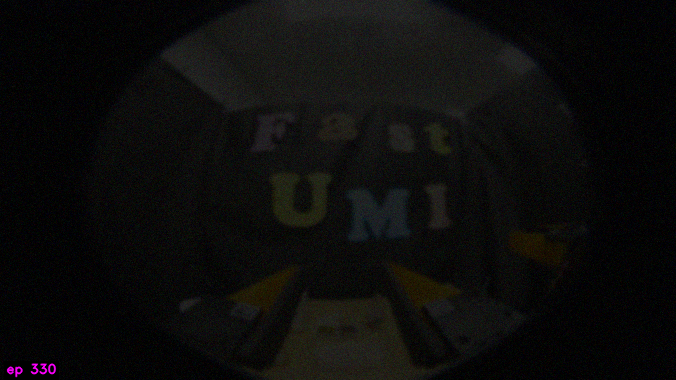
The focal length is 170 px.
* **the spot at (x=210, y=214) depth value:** 0.883 m
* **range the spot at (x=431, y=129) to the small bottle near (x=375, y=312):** 1.287 m
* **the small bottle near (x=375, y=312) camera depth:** 0.413 m
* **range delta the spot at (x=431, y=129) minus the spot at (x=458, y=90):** -0.763 m
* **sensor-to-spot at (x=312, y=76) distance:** 2.113 m
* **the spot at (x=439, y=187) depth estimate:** 0.961 m
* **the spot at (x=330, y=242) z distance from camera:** 0.921 m
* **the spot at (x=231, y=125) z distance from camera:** 1.040 m
